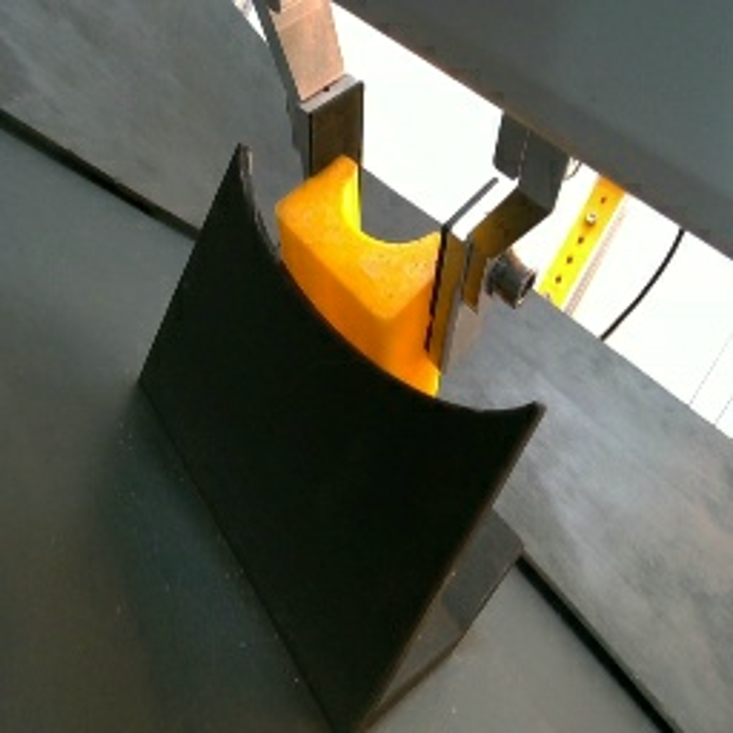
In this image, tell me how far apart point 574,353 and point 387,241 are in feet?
0.674

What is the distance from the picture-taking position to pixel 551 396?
0.372 m

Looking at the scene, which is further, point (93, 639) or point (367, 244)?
point (367, 244)

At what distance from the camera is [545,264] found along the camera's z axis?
1.741 ft

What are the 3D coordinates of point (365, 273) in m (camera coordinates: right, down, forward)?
(0.002, -0.019, 0.117)

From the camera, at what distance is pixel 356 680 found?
10.6cm

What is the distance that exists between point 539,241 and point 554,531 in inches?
12.64

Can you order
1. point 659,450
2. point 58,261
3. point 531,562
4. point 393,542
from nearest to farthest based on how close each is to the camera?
point 393,542, point 58,261, point 531,562, point 659,450

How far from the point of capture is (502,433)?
9.6 cm

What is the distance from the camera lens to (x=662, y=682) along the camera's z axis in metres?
0.257

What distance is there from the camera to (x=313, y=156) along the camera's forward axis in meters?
0.127

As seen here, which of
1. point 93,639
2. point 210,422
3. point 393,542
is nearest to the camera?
point 93,639

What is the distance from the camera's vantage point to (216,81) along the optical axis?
16.59 inches

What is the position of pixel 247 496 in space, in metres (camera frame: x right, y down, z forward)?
(-0.032, 0.028, 0.131)

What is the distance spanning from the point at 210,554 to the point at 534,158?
4.32 inches

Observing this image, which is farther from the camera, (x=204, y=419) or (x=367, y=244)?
(x=204, y=419)

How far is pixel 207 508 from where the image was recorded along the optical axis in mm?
138

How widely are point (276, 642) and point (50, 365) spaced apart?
0.095m

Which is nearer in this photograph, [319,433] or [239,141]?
[319,433]

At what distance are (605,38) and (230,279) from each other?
115mm

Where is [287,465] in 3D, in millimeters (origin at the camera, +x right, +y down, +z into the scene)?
(-20, 20, 125)

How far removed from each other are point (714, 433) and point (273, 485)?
386 millimetres

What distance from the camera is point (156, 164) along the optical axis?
359 mm
